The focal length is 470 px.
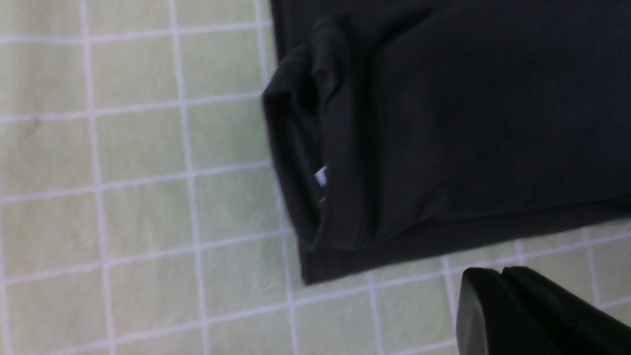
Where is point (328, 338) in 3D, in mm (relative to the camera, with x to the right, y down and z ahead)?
(7, 92, 269)

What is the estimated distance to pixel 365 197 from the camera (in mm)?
241

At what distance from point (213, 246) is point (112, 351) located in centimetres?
7.3

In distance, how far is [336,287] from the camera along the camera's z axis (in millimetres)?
273

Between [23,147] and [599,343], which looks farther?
[23,147]

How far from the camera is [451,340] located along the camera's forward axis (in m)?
0.282

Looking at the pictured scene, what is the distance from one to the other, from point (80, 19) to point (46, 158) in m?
0.078

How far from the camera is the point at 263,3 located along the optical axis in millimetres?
279

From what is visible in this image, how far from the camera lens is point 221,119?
0.270 m

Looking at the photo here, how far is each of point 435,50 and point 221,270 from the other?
0.164m

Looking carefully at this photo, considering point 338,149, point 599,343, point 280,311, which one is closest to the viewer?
point 599,343

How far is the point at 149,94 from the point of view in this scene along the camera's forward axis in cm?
26.5

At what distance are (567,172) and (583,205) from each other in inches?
1.93

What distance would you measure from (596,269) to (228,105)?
0.251m

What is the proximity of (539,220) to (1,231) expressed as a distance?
30.0 cm

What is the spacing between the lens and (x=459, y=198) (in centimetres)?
24.2

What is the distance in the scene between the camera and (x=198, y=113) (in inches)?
10.56

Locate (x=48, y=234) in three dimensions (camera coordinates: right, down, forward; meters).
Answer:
(-0.139, 0.030, 0.248)

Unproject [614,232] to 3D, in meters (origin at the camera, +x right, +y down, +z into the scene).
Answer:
(0.193, 0.035, 0.308)

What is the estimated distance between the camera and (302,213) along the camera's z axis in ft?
0.808

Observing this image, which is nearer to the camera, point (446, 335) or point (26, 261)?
point (26, 261)

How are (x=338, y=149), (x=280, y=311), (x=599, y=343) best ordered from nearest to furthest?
(x=599, y=343) → (x=338, y=149) → (x=280, y=311)
